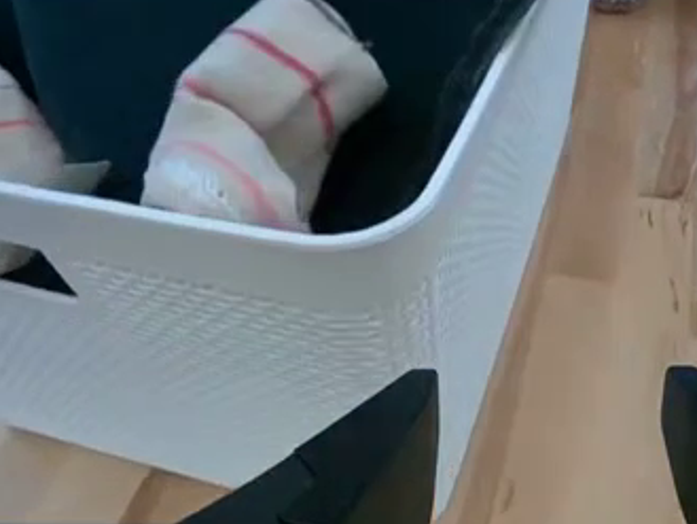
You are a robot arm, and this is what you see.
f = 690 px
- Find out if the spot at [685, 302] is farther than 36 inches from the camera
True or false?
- False
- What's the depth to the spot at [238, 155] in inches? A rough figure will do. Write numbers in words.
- Eight inches
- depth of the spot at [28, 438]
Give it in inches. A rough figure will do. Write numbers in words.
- Sixteen inches
